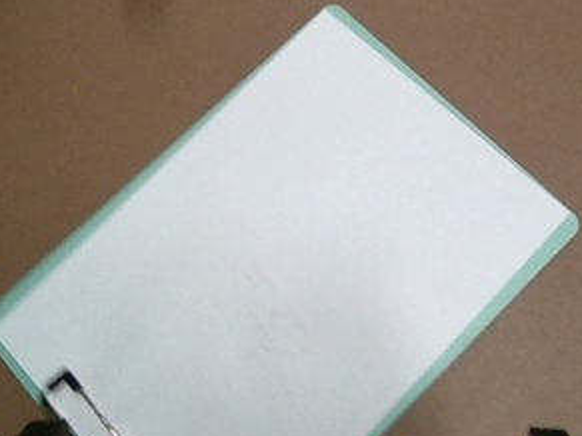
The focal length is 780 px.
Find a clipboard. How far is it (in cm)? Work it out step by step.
Pixel: (283, 281)
Edge pixels: (142, 173), (392, 418)
Apparent size = √((392 - 142)² + (418 - 173)²) = 350 px
Actual size ≈ 21.9 cm
Depth = focal length × actual size / apparent size = 780 × 21.9 / 350 = 48.8 cm
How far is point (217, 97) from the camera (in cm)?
51.5
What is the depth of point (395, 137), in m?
0.49
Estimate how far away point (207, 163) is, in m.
0.50
